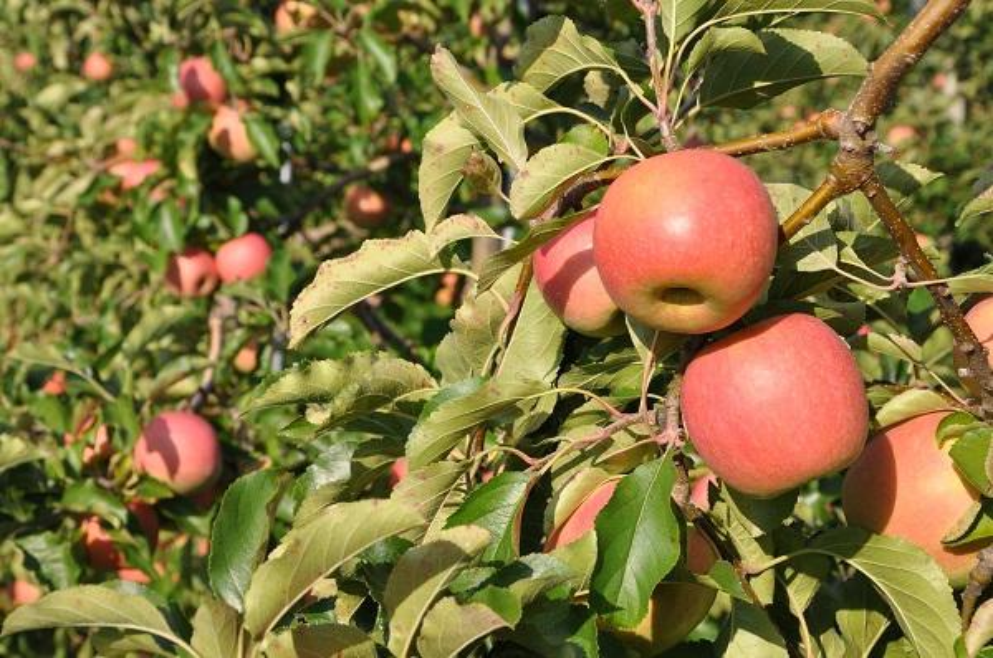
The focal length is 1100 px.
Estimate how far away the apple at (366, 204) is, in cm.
321.1
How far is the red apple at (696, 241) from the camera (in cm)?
85.1
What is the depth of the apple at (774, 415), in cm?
87.6
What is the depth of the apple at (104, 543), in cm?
195.9
